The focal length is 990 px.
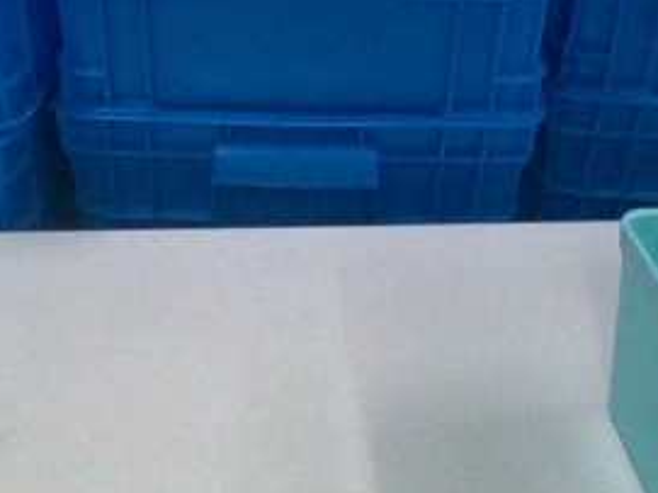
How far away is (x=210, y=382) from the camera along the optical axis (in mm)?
484

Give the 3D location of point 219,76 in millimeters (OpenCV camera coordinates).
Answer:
(-67, -105, 600)

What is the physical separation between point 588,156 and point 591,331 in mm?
195

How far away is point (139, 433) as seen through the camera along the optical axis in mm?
453

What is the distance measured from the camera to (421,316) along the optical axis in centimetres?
52.9

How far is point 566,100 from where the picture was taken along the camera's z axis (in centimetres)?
65.6

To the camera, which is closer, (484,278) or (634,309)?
(634,309)

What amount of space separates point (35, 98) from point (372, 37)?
8.27 inches

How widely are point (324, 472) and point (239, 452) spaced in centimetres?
3.9

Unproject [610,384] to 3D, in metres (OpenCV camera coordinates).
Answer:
(0.129, 0.064, 0.462)

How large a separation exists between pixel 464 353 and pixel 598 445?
0.271ft

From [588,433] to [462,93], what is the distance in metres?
0.240

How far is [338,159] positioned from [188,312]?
0.149 m

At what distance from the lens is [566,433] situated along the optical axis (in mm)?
457

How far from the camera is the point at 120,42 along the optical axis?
586 millimetres

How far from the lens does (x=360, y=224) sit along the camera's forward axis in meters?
0.655

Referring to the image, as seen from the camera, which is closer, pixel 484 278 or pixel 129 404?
pixel 129 404

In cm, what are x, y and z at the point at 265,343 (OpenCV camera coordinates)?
(-3.3, 5.0, 50.9)

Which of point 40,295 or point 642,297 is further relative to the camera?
point 40,295

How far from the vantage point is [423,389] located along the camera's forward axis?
0.482 meters

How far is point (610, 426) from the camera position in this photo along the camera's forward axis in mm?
462
